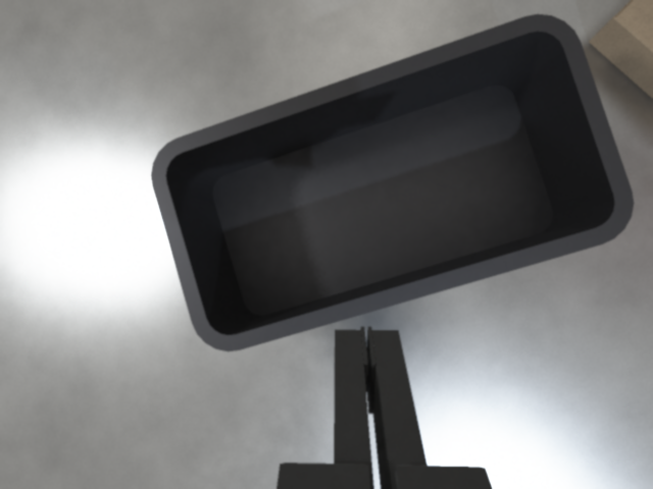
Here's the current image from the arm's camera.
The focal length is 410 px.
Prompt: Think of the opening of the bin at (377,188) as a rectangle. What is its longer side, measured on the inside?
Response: 18 centimetres.

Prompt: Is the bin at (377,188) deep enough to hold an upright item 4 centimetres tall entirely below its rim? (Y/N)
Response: Y.

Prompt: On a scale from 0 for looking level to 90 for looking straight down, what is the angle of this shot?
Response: 84°.

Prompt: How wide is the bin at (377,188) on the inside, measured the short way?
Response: 9 centimetres.

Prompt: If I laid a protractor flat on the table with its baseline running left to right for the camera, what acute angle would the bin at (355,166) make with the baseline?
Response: 17°.

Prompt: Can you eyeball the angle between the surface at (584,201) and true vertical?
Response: 0°.

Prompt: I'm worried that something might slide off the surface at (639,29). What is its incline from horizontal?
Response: 1°.

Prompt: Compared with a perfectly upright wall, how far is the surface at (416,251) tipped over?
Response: 90°.

